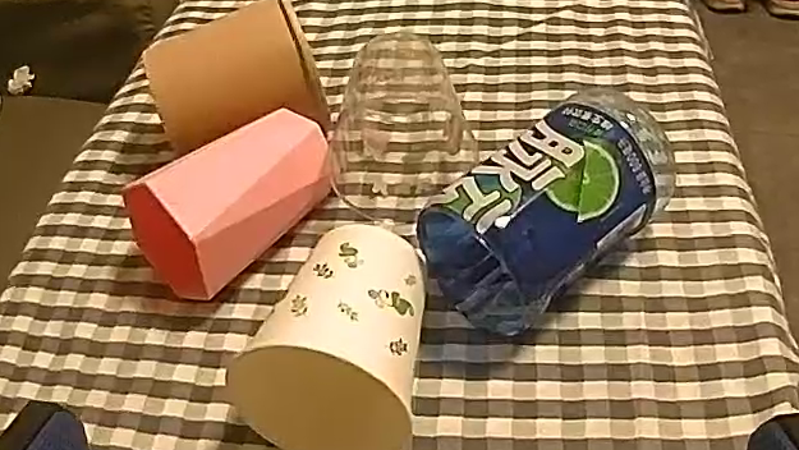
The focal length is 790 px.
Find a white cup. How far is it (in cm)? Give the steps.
Location: (325, 379)
Edge pixels: (256, 336), (416, 351)
Span in the image = sqrt((416 - 256)^2 + (351 - 336)^2) = 161 px
Real span: about 6.0 cm
Distance from the camera = focal length * real span / span in the image = 790 * 6.0 / 161 = 29.4 cm
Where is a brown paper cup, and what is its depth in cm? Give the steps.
Location: (239, 68)
Edge pixels: (159, 111), (311, 57)
Span in the image = sqrt((311 - 159)^2 + (111 - 57)^2) = 161 px
Real span: about 8.7 cm
Distance from the camera = focal length * real span / span in the image = 790 * 8.7 / 161 = 42.7 cm
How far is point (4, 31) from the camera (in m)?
0.896
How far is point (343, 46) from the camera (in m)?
0.535
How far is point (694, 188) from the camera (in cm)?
40.1
